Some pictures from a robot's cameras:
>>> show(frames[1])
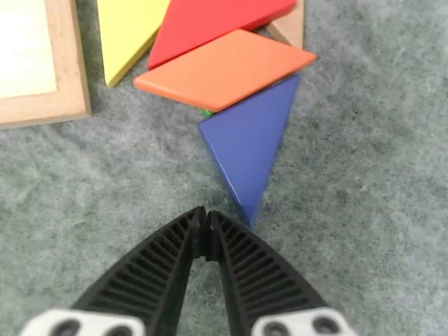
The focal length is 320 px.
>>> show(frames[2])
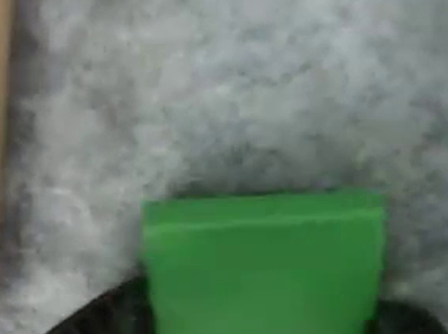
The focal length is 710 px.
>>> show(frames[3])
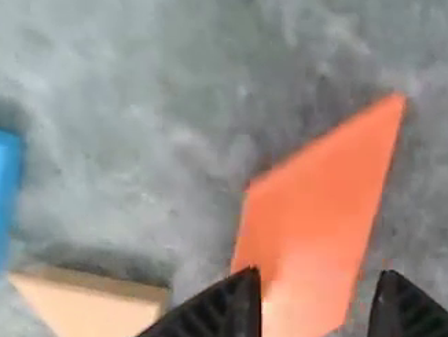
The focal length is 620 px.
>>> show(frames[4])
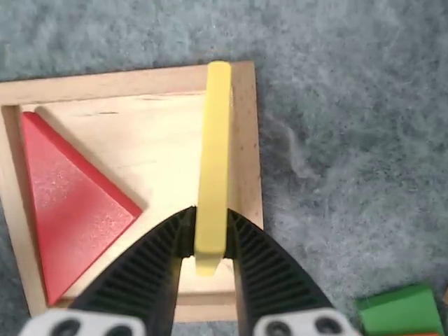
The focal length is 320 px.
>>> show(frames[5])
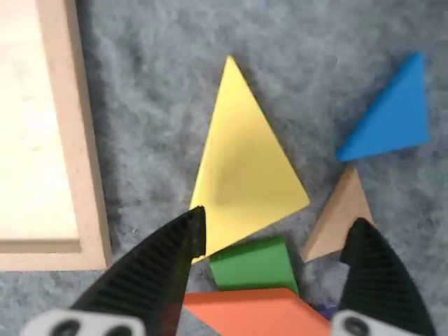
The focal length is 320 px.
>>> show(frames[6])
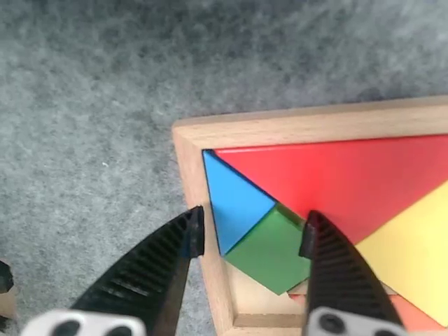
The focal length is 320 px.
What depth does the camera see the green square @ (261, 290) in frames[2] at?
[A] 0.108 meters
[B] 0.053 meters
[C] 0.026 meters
[A] 0.108 meters
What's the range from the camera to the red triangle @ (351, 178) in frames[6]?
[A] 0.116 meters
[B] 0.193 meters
[A] 0.116 meters
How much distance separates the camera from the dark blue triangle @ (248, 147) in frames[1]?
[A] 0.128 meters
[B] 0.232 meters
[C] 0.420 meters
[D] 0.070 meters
[A] 0.128 meters
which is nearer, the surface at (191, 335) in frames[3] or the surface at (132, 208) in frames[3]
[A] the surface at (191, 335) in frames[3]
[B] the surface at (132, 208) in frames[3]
[A] the surface at (191, 335) in frames[3]
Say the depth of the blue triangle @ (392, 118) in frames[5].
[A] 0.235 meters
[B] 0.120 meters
[B] 0.120 meters
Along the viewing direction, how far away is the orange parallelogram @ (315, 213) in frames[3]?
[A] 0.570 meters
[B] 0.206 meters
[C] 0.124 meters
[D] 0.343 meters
[C] 0.124 meters
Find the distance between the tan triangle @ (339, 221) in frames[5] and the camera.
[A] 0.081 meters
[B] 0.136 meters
[B] 0.136 meters
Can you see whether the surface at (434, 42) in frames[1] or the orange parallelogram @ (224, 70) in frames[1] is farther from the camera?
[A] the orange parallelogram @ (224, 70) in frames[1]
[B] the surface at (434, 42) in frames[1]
[B] the surface at (434, 42) in frames[1]
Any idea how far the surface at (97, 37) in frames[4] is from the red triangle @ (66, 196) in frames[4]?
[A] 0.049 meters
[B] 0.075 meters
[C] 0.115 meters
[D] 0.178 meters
[B] 0.075 meters
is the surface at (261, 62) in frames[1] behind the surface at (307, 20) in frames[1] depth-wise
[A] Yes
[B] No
[B] No
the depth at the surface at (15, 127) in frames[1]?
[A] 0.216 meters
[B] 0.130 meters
[B] 0.130 meters
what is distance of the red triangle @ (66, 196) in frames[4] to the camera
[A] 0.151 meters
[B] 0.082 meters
[A] 0.151 meters
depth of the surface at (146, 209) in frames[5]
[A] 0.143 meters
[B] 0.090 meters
[A] 0.143 meters
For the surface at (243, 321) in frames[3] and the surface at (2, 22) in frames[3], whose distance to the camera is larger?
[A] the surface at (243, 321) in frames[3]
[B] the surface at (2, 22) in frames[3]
[B] the surface at (2, 22) in frames[3]
